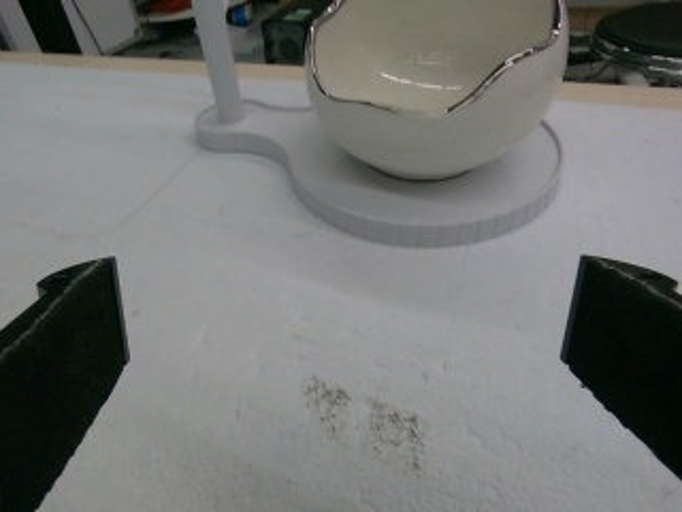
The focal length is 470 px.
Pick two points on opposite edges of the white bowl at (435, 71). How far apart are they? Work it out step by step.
Actual span: about 11.9 cm
Edge pixels: (310, 89), (555, 89)
Span in pixels = 555 - 310 = 245 px
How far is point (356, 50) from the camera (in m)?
0.284
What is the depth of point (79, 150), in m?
0.371
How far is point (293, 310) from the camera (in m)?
0.225
